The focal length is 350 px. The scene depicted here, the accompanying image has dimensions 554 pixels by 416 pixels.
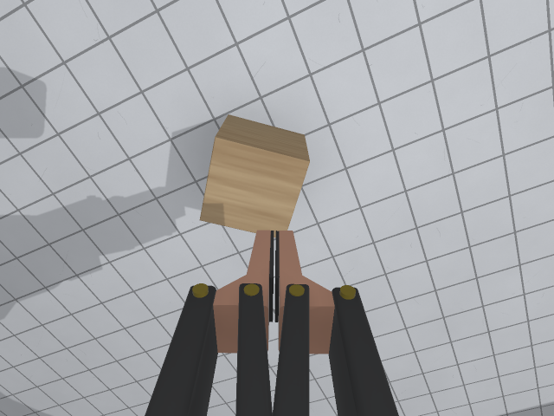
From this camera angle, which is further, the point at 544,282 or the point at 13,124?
the point at 544,282

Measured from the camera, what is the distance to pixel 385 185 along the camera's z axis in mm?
231

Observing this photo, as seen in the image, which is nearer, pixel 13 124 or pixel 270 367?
pixel 13 124

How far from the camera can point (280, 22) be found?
18.7cm

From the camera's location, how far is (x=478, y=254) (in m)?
0.256

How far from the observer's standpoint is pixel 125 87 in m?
0.203

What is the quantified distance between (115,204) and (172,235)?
0.044 metres

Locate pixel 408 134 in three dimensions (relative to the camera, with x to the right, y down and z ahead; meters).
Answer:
(0.081, -0.045, 0.215)

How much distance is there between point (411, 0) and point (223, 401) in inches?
14.30

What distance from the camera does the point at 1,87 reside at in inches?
8.05

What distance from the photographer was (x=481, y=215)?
0.790 feet

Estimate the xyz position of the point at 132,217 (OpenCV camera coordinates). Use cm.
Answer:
(-10.3, 0.7, 24.5)

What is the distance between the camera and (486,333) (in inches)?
11.58

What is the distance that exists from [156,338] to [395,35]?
0.958 ft

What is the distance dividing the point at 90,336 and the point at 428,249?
0.291 m

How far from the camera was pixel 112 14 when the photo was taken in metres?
0.186

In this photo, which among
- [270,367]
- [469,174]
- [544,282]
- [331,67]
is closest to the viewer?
[331,67]
